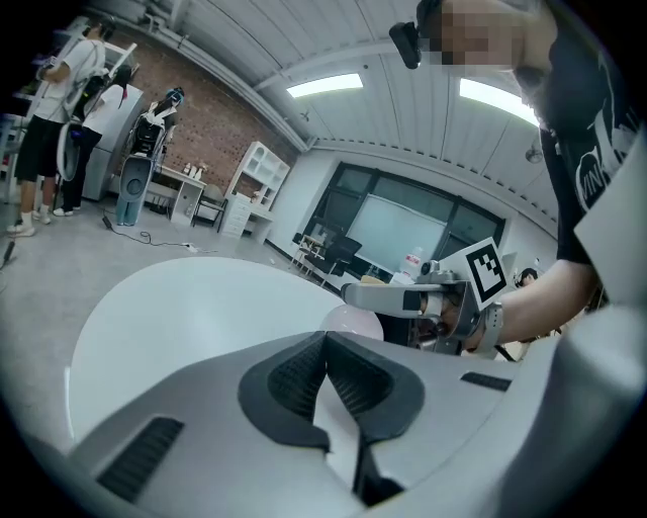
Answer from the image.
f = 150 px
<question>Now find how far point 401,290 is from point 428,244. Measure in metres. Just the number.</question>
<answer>2.85</answer>
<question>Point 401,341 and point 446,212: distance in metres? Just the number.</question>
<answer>3.12</answer>
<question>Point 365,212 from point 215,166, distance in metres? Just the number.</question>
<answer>3.06</answer>
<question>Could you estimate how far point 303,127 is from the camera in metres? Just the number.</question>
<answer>2.90</answer>
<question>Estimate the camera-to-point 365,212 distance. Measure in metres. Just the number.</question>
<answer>2.95</answer>
